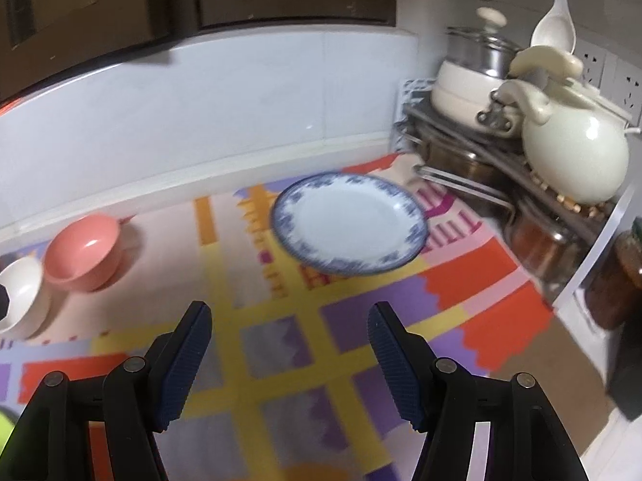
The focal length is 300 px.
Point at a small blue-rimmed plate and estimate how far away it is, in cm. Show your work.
Location: (348, 225)
Opposite edges: (271, 224), (426, 224)
Apparent size = 426 - 271 = 155 px
Actual size: about 21.6 cm
Distance = focal length * actual size / apparent size = 300 * 21.6 / 155 = 41.8 cm
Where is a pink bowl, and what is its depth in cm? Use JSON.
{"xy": [82, 258], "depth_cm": 35.7}
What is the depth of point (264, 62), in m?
0.38
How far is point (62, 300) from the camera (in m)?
0.32
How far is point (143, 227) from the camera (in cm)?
41.5
